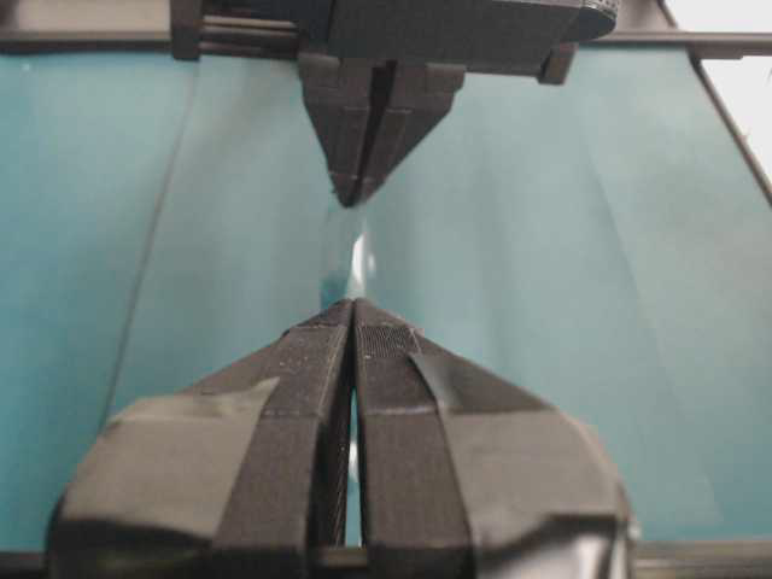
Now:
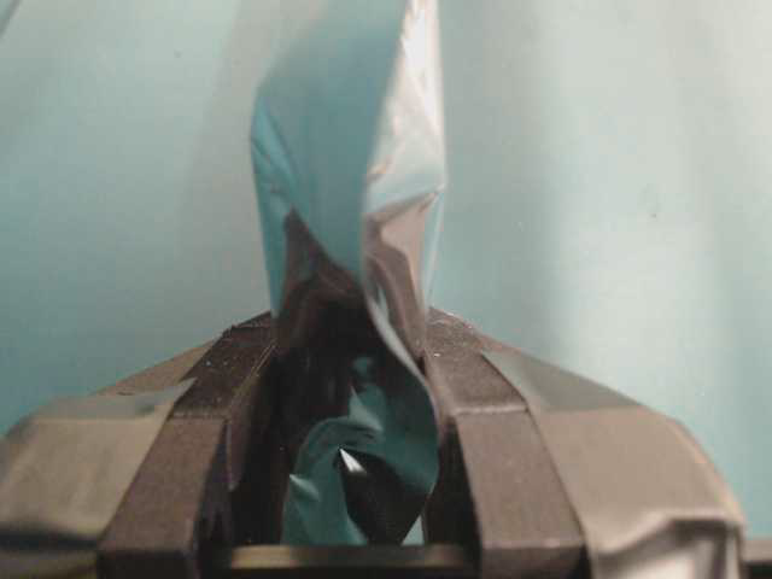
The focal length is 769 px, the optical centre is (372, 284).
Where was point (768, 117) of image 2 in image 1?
[527, 296]
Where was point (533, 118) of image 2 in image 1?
[424, 305]
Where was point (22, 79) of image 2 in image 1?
[210, 305]
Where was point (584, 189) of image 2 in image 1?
[445, 333]
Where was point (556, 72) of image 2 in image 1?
[435, 283]
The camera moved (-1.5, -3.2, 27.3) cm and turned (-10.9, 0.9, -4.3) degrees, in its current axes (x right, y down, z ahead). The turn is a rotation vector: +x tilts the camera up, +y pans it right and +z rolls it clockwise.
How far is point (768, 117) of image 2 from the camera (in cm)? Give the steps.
Same point in image 1: (527, 296)
Lens distortion: small
Corrected for the turn = (527, 296) rotated by (10.9, -0.9, 4.3) degrees = (521, 160)
Shift in x = 521 - 768 = -247 px
Pixels from centre = 521 - 372 = 149 px
Depth = (focal length * move right - pixels from centre * move ahead) / shift = (769 * (-1.5) - 149 * 27.3) / (-247) = (-1153.5 - 4067.7) / (-247) = -5221.2 / (-247) = 21.1 cm
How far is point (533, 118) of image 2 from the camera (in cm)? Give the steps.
Same point in image 1: (424, 305)
Lens distortion: small
Corrected for the turn = (424, 305) rotated by (10.9, -0.9, 4.3) degrees = (416, 161)
Shift in x = 416 - 533 = -117 px
Pixels from centre = 416 - 372 = 44 px
Depth = (focal length * move right - pixels from centre * move ahead) / shift = (769 * (-1.5) - 44 * 27.3) / (-117) = (-1153.5 - 1201.2) / (-117) = -2354.7 / (-117) = 20.1 cm
